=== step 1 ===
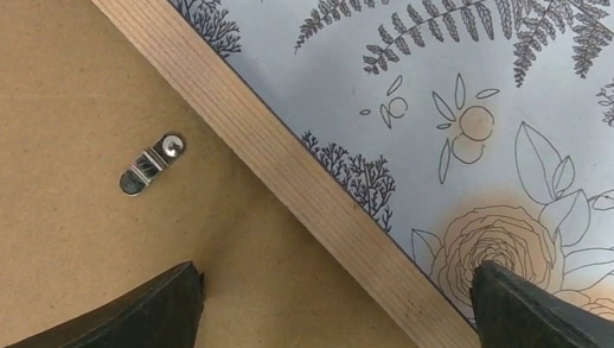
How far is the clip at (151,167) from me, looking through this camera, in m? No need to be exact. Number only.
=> 0.15
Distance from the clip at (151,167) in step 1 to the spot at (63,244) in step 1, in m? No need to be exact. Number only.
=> 0.04
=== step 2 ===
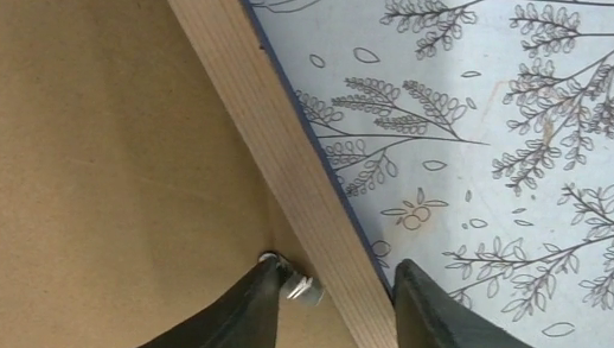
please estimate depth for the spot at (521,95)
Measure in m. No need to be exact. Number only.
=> 0.14
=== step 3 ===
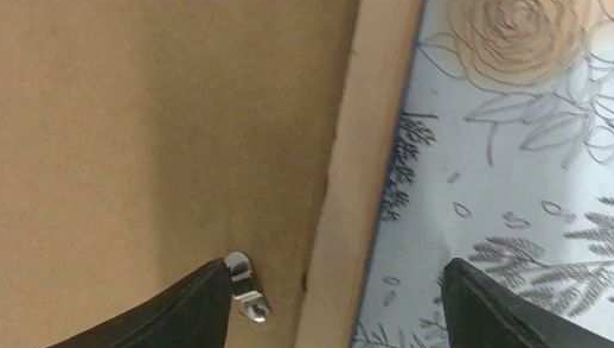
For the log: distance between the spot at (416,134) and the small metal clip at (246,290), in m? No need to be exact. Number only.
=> 0.07
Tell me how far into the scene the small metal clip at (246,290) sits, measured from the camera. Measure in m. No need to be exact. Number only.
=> 0.16
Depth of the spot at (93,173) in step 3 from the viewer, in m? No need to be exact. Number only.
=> 0.17
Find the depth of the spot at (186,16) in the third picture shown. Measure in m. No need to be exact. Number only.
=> 0.16
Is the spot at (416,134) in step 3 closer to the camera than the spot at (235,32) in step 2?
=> Nope.
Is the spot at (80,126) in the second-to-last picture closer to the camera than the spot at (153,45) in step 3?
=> Yep.
